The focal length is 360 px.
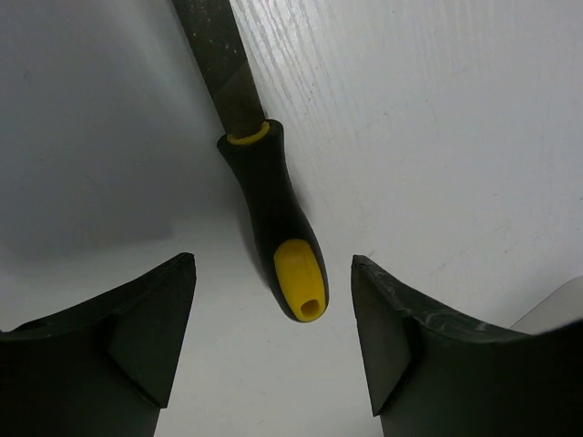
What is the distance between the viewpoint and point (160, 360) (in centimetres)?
10.9

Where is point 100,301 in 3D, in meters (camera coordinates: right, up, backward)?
(-0.048, -0.021, -0.092)

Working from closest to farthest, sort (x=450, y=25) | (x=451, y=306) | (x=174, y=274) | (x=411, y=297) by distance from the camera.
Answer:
(x=411, y=297)
(x=174, y=274)
(x=450, y=25)
(x=451, y=306)

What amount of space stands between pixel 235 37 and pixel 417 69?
0.08 m

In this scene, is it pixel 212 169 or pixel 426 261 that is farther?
pixel 426 261

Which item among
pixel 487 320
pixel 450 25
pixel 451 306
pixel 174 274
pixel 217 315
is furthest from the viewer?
pixel 487 320

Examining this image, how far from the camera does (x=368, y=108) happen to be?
0.506 ft

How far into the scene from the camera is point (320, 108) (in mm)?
147

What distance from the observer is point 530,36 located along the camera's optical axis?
15.8 centimetres

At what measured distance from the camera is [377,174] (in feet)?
0.58

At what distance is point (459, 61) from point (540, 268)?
222 millimetres

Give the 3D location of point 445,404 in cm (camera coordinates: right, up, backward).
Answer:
(2.9, -3.3, -6.4)

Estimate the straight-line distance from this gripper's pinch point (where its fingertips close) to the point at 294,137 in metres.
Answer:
0.05

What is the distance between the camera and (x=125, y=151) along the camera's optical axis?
133 mm

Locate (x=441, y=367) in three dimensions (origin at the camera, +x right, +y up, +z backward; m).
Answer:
(0.027, -0.025, -0.062)

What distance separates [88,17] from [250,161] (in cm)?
6.6

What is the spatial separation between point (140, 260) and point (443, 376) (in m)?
0.14

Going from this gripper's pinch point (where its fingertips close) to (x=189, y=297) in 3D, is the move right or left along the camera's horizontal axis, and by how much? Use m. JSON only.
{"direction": "left", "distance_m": 0.032}

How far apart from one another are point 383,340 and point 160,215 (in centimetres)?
10.4

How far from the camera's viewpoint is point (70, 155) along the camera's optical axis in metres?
0.13

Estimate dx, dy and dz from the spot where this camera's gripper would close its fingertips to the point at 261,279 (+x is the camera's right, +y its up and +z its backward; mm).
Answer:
(-7, -15, -47)

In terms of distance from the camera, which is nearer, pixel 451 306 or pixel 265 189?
pixel 265 189

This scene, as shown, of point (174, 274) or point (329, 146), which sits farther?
point (329, 146)

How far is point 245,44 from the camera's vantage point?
0.406 ft

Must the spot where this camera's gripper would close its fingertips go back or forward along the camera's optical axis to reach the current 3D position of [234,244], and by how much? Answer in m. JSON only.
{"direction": "forward", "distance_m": 0.026}

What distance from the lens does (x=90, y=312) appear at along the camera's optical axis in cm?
8.3

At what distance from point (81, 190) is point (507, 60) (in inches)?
7.56
